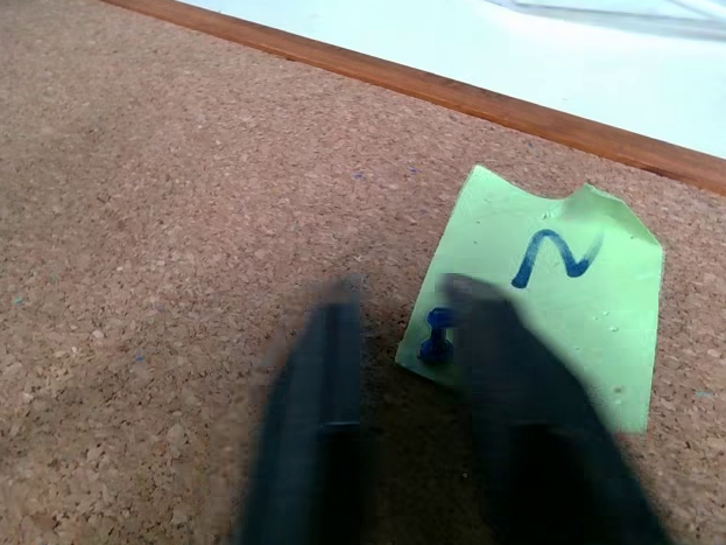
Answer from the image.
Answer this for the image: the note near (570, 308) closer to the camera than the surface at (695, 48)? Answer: yep
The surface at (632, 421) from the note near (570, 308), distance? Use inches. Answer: 1.1 inches
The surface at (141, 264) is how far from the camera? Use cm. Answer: 11.8 centimeters
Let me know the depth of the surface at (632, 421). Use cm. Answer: 9.6 centimeters
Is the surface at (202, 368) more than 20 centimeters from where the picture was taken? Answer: nope
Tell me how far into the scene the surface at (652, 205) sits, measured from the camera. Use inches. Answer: 5.6 inches
